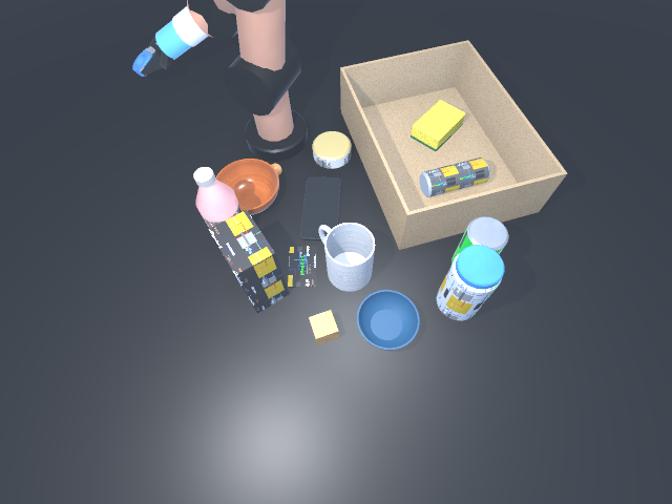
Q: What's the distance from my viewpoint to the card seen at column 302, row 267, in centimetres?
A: 75.3 centimeters
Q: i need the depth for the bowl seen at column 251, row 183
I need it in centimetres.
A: 84.7 centimeters
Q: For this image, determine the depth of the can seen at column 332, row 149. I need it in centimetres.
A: 84.9 centimeters
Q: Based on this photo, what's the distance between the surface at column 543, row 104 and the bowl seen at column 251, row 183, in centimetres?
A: 71.7 centimeters
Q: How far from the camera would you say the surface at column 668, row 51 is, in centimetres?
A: 102.6 centimeters
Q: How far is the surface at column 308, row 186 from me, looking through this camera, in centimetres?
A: 83.7 centimeters
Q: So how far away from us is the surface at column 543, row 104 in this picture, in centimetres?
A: 94.6 centimeters
